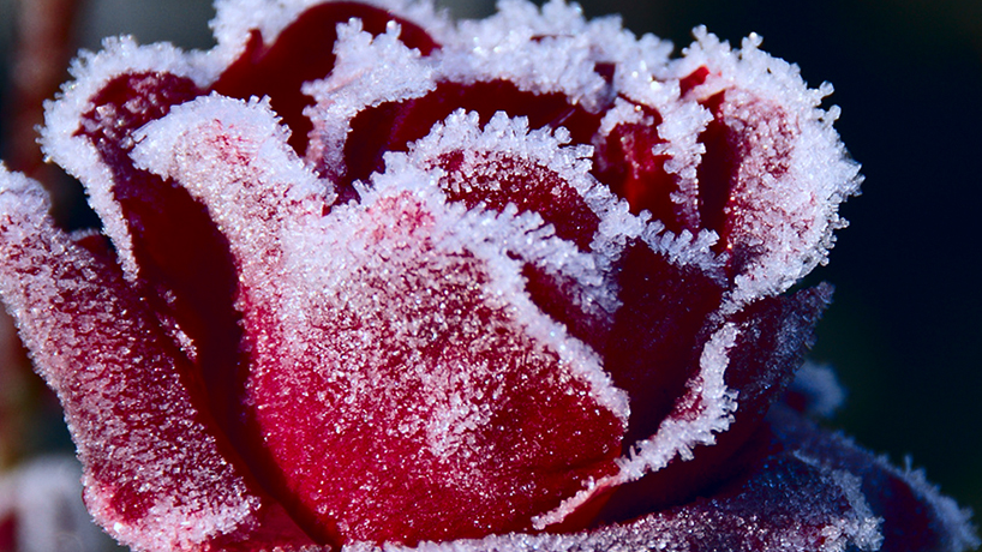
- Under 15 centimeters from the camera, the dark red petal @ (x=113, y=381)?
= yep
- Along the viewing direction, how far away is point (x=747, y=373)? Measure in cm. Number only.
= 10.3
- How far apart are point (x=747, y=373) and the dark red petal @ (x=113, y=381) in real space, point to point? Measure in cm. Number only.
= 4.8
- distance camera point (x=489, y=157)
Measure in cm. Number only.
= 9.8
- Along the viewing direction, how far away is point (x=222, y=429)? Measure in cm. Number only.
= 10.8
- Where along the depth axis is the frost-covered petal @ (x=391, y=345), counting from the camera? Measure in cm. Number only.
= 10.0
